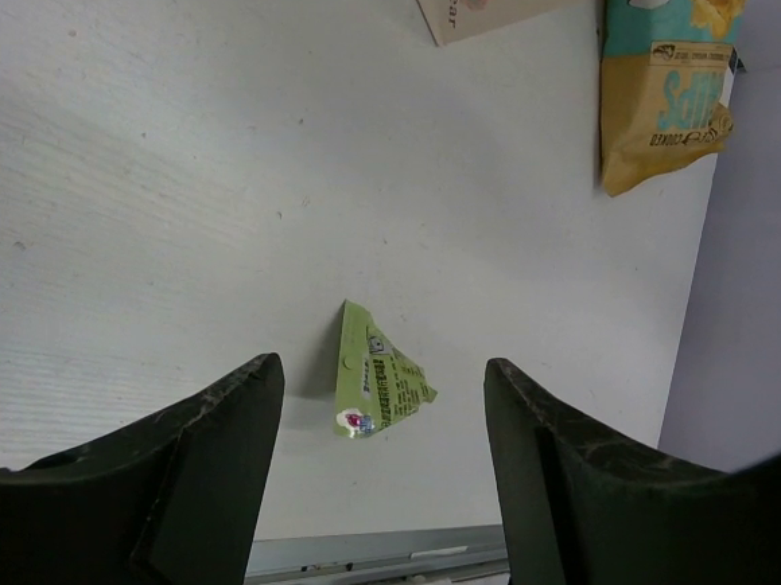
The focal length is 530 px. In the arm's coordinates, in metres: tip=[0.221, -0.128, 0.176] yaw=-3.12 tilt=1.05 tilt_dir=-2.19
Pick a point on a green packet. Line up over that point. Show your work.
Green packet: pixel (381, 386)
Going straight down, the gripper lands at: (160, 315)
Offset right in the picture ~ 0.116 m
Offset up in the picture ~ -0.053 m
Picture right, in the arm's axes = (cos(yaw), sin(yaw)) = (cos(-3.12), sin(-3.12)) = (-1.000, -0.022)
Picture up, in the arm's axes = (-sin(yaw), cos(yaw)) = (0.022, -1.000)
Move = offset right * picture right + offset up * picture up = 0.116 * (-1.000, -0.022) + (-0.053) * (0.022, -1.000) = (-0.117, 0.050) m
Goal = tip + move = (0.221, -0.128) + (-0.117, 0.050) = (0.104, -0.078) m
Distance to move = sqrt((-0.117)**2 + 0.050**2) = 0.127 m
Lined up before the move (within 0.02 m)? 0.127 >= 0.02, so no
